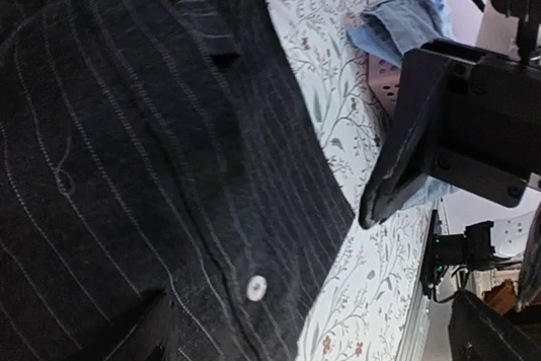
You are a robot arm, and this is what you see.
Horizontal side of the pink slatted basket located at (383, 77) where the fingertips appear: left
The displacement taking the pink slatted basket located at (383, 77) to the pale blue garment located at (401, 21), expressed in the camera's left/right, up/down and forward/back, is 0.9 cm to the right, 5.2 cm up and 6.6 cm back.
